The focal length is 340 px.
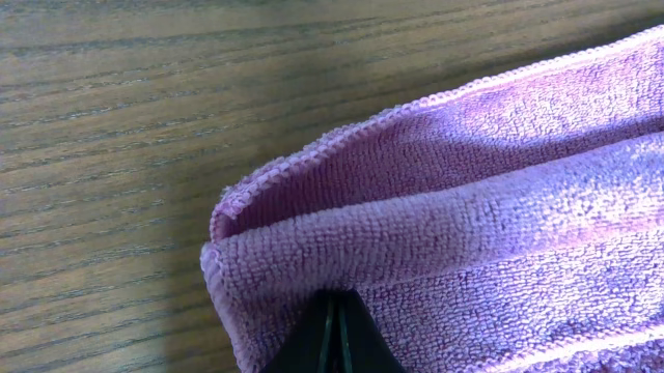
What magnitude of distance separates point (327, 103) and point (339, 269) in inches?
2.06

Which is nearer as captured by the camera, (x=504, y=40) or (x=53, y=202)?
(x=53, y=202)

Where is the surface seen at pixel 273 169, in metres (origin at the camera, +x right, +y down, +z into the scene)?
(-0.016, -0.005, 0.090)

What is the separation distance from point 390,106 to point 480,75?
0.03 meters

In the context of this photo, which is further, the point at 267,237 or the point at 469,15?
the point at 469,15

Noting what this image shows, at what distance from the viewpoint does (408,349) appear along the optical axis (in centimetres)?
9.1

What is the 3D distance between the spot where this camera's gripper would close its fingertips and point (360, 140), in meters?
0.05

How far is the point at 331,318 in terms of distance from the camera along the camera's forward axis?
74 millimetres

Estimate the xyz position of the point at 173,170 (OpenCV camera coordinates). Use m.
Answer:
(-0.048, -0.005, 0.099)

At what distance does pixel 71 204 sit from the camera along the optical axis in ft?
0.31

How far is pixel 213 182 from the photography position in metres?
0.10

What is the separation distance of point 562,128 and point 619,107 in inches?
0.90

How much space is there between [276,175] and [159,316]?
2.06 inches

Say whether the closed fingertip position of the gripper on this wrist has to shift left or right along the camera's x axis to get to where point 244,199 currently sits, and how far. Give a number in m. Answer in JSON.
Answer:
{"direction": "left", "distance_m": 0.022}

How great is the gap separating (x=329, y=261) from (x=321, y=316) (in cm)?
1.4

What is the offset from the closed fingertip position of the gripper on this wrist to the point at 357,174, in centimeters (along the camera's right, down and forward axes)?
(0.8, -3.7, 0.3)

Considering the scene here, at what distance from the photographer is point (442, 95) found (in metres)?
0.10

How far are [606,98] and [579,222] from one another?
48mm

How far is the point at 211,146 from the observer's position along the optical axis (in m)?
0.10

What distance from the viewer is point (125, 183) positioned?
0.319ft

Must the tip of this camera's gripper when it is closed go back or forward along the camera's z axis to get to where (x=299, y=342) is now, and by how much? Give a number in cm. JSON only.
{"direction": "back", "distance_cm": 3.2}

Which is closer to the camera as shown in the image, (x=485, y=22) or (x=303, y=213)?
(x=303, y=213)

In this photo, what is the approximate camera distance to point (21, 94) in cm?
9.7

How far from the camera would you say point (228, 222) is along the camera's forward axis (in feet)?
0.28

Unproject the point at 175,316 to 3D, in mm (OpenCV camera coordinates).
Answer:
(-45, 37, 95)
